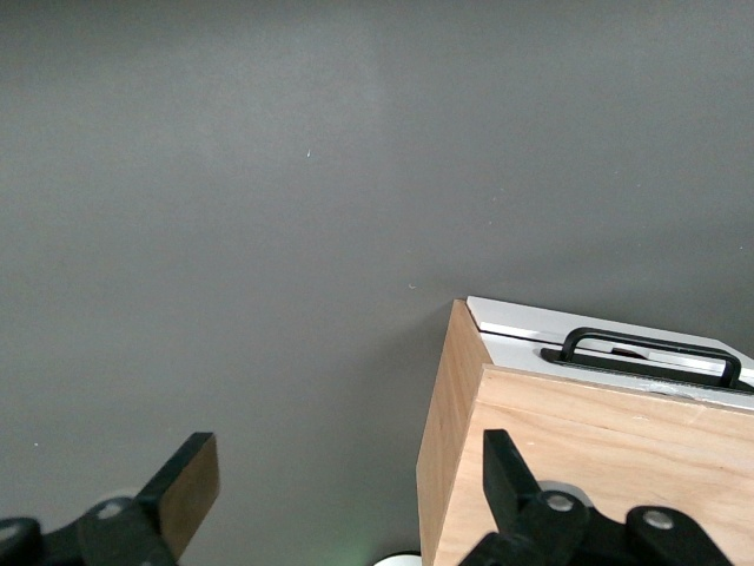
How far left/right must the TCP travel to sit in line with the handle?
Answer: Roughly 338 mm right.
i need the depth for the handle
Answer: 423 mm.
